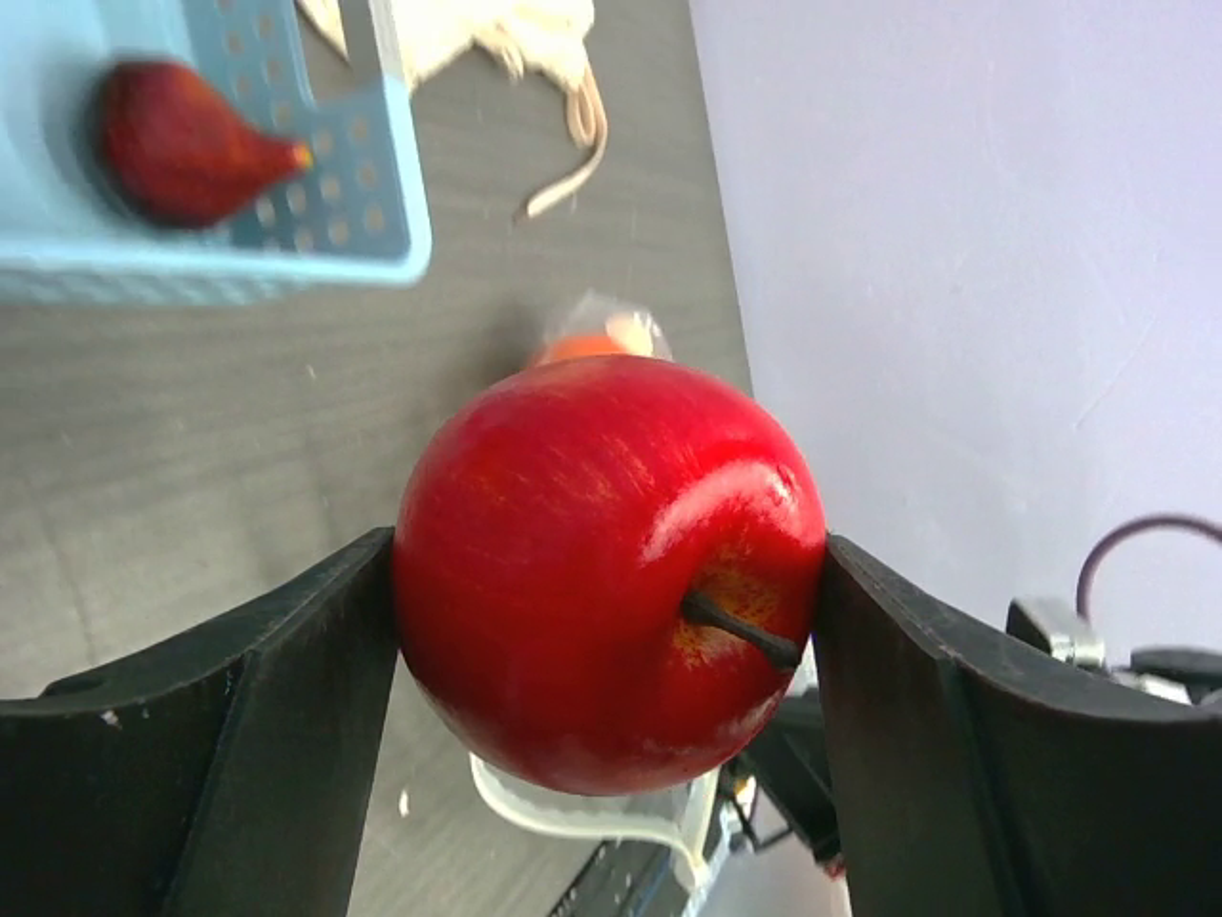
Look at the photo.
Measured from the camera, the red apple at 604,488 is 10.4 cm away.
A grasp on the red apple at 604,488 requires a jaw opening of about 6.9 cm.
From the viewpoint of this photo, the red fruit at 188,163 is 22.0 cm away.
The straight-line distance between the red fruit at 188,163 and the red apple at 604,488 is 19.4 cm.
